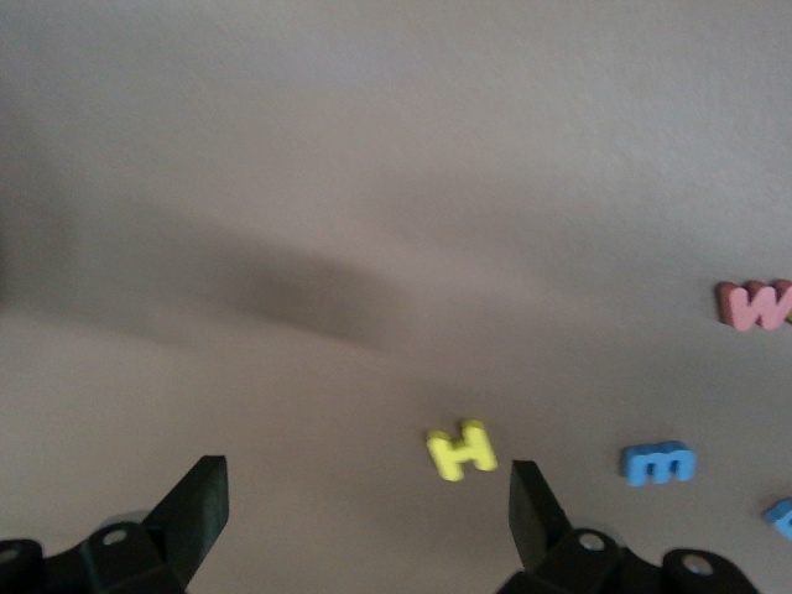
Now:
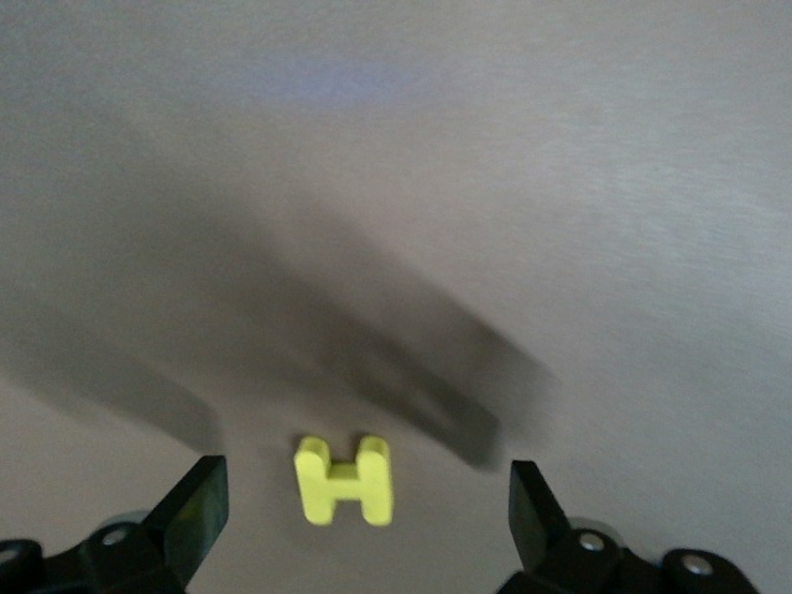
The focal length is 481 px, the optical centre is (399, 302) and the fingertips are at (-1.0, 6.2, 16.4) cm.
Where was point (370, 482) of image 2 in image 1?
[477, 447]
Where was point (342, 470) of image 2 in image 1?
[458, 444]
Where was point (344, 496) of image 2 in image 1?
[461, 459]
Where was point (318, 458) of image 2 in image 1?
[442, 440]
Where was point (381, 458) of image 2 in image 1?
[481, 431]
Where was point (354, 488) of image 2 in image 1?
[468, 452]
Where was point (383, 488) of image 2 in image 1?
[486, 448]
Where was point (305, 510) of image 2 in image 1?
[441, 473]
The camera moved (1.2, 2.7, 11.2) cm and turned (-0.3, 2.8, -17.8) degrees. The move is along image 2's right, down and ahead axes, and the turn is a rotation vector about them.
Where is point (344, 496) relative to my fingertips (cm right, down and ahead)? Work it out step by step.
In image 1: (461, 459)
Lens distortion: small
Corrected for the turn = (461, 459) rotated by (0.3, -2.8, 17.8) degrees = (387, 464)
Shift in x = 387 − 344 = 43 px
Pixels from centre = 387 − 399 = -12 px
Depth = (focal length × move right − pixels from centre × move ahead) ÷ shift = (481 × 1.2 − (-12) × 11.2) ÷ 43 = (577.2 − (-134.4)) ÷ 43 = 711.6 ÷ 43 = 16.5 cm
Right of the camera = (x − centre x) × depth ÷ focal length = (344 − 399) × 16.5 ÷ 481 = -1.9 cm
Down from the camera = (y − centre y) × depth ÷ focal length = (496 − 302) × 16.5 ÷ 481 = 6.7 cm
Offset = (right, down, depth) − fingertips = (-1.9, 6.7, 16.5) − (-1.0, 6.2, 16.4) = (-0.9, 0.5, 0.1) cm
Between the fingers? yes
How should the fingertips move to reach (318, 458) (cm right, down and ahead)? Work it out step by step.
In image 1: (442, 440)
Lens distortion: small
Corrected for the turn = (442, 440) rotated by (0.3, -2.8, 17.8) degrees = (375, 440)
Shift in x = 375 − 318 = 57 px
Pixels from centre = 375 − 399 = -24 px
Depth = (focal length × move right − pixels from centre × move ahead) ÷ shift = (481 × 1.2 − (-24) × 11.2) ÷ 57 = (577.2 − (-268.8)) ÷ 57 = 846 ÷ 57 = 14.8 cm
Right of the camera = (x − centre x) × depth ÷ focal length = (318 − 399) × 14.8 ÷ 481 = -2.5 cm
Down from the camera = (y − centre y) × depth ÷ focal length = (458 − 302) × 14.8 ÷ 481 = 4.8 cm
Offset = (right, down, depth) − fingertips = (-2.5, 4.8, 14.8) − (-1.0, 6.2, 16.4) = (-1.5, -1.4, -1.6) cm
Between the fingers? maybe
